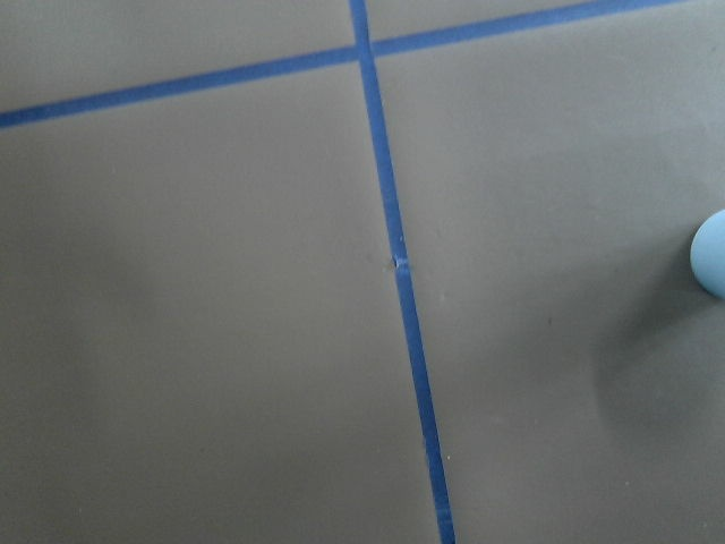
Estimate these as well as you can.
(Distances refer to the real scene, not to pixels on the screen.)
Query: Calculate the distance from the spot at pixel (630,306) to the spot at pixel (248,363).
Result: 25.6cm
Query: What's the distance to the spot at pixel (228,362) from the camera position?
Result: 35.3cm
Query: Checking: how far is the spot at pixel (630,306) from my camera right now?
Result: 34.8cm
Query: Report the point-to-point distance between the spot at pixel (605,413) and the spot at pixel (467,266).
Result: 13.4cm
